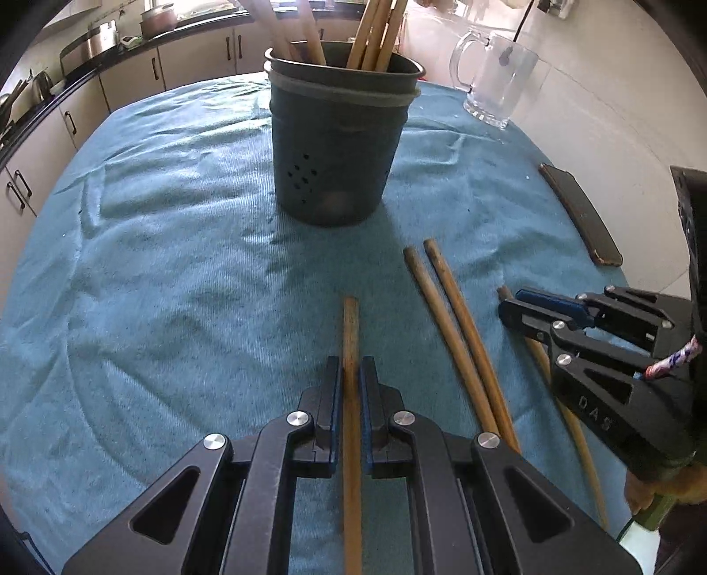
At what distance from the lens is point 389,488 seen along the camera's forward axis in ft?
0.34

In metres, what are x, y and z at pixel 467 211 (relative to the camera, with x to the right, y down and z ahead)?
(0.094, -0.067, 0.199)

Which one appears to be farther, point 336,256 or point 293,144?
point 336,256

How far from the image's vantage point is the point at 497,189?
0.739 ft

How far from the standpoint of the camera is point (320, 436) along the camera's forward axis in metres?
0.07

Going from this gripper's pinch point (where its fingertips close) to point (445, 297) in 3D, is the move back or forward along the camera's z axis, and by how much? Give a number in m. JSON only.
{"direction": "forward", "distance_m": 0.027}

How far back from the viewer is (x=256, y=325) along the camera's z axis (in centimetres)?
13.3

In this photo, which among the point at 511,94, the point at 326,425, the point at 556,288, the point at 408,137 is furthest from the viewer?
the point at 511,94

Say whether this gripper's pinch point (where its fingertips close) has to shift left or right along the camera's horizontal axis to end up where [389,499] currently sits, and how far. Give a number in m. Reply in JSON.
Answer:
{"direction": "right", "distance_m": 0.018}

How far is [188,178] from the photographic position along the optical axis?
17.5 centimetres

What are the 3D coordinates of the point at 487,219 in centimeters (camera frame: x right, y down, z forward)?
(11.2, -6.2, 19.9)

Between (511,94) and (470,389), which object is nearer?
(470,389)

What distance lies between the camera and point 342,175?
0.13 m

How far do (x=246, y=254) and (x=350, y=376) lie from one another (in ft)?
0.30

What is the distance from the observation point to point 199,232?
15.3cm

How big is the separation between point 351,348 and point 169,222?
0.15m

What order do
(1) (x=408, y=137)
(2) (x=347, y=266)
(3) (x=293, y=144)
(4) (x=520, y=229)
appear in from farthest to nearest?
(1) (x=408, y=137) → (4) (x=520, y=229) → (2) (x=347, y=266) → (3) (x=293, y=144)

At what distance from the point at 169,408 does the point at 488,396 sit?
6.62 inches

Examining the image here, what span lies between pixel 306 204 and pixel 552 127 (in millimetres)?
556

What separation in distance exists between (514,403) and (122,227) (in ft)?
0.96

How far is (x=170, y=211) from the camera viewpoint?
158 mm

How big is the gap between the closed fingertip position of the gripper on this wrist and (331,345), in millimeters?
14

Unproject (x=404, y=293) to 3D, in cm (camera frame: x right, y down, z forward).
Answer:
(3.0, -0.1, 15.5)

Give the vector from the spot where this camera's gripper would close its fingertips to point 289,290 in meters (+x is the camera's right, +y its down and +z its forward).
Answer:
(-0.034, -0.037, 0.014)

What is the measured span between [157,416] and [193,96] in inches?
15.49

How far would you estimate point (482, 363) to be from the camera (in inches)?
5.35

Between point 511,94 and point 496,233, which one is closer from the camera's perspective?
point 496,233
